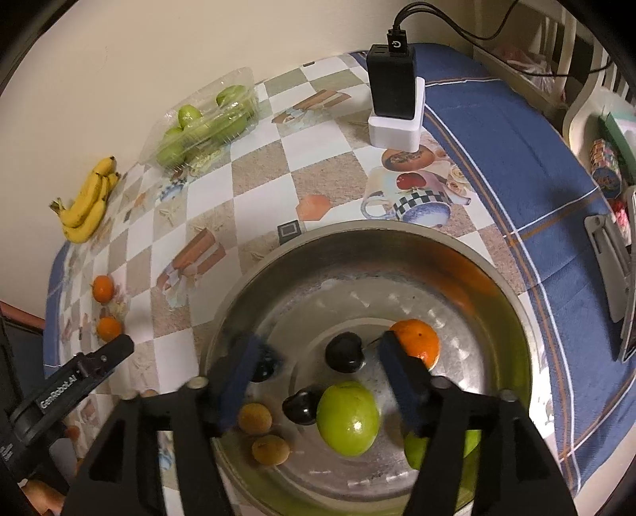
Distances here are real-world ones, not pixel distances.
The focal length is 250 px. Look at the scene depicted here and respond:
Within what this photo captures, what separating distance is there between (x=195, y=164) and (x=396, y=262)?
11.54 inches

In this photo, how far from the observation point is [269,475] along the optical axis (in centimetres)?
14.0

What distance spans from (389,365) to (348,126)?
0.24 m

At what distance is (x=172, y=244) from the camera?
0.820ft

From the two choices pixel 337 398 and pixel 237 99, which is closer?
pixel 337 398

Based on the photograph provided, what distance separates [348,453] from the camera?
121mm

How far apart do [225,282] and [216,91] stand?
315mm

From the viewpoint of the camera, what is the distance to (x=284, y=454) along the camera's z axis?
140 mm

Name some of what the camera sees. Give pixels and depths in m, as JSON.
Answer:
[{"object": "steel bowl", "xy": [513, 310], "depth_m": 0.115}]

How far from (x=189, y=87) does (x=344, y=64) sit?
0.27 metres

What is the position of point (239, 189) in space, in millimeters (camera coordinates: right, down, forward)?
(-84, -90, 244)

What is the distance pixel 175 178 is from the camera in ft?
0.96

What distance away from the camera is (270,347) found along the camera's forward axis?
18.1cm

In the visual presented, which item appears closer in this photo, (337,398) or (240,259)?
(337,398)

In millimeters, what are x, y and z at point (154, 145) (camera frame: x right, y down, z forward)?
(-252, -199, 279)

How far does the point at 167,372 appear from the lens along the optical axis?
0.670 ft

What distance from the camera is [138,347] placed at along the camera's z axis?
0.23 meters
